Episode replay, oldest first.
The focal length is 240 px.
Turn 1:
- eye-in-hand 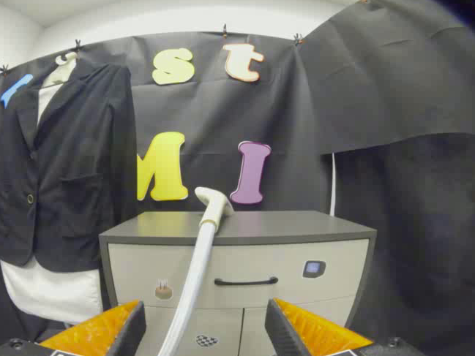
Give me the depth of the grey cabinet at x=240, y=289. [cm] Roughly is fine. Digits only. 38
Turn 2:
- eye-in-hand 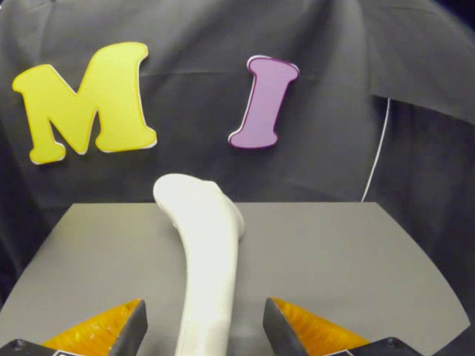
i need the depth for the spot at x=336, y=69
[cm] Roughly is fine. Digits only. 56
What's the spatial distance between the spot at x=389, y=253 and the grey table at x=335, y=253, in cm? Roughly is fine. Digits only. 9
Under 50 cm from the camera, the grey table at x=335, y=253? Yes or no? yes
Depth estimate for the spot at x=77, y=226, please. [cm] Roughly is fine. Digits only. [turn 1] 41
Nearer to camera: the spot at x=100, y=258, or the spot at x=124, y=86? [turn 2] spot at x=100, y=258
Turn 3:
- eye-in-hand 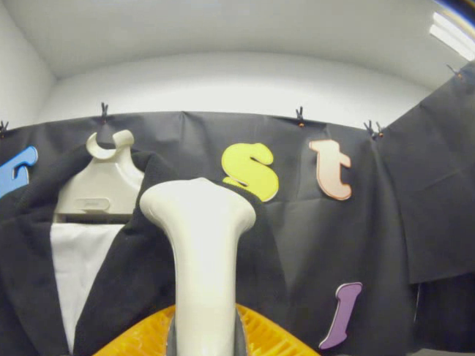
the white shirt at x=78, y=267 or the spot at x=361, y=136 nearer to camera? white shirt at x=78, y=267
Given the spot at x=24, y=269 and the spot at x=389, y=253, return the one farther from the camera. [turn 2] spot at x=389, y=253
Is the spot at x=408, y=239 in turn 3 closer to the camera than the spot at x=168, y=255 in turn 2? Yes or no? no
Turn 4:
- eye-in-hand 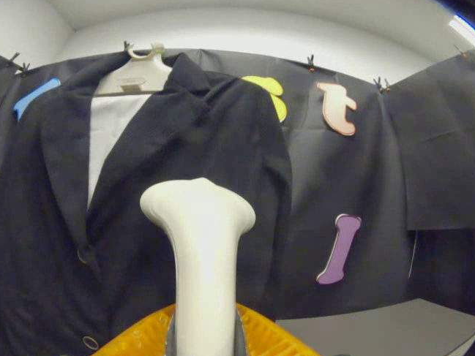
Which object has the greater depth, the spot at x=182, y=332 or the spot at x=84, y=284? spot at x=84, y=284
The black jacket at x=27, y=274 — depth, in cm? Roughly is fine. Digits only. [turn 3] 15
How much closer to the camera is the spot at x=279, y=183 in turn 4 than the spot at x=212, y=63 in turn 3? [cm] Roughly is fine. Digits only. 114
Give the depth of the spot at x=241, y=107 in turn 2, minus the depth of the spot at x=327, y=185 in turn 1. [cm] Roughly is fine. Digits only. -44
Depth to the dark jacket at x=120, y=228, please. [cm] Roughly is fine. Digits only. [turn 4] 21
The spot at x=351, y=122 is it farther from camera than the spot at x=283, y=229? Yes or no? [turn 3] yes
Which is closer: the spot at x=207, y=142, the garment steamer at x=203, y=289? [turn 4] garment steamer at x=203, y=289
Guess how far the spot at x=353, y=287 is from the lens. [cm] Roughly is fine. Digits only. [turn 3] 67
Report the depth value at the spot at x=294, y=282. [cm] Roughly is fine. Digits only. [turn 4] 71
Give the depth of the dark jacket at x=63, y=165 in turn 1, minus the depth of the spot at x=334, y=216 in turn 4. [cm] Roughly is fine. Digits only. -36
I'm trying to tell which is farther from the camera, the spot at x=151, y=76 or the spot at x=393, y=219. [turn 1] spot at x=151, y=76
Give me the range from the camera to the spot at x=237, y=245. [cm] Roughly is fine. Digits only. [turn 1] 37
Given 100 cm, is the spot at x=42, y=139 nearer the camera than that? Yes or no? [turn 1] yes
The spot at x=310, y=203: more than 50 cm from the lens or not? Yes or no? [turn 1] yes
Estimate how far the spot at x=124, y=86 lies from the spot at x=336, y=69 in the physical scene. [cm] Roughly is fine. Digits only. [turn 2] 55
